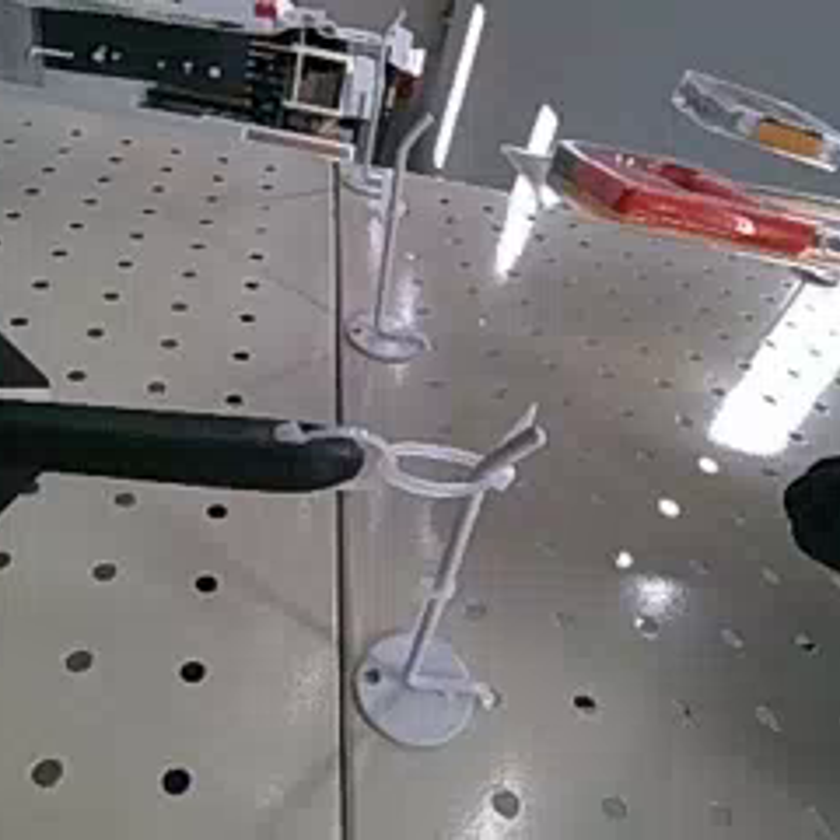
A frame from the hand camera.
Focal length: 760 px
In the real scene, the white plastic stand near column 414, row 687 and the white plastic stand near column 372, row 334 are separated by 175 millimeters, point to point.
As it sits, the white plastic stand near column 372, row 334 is 64 millimeters tall.
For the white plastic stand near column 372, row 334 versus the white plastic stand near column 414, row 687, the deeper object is the white plastic stand near column 372, row 334.
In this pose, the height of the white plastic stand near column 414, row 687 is 87 millimeters.
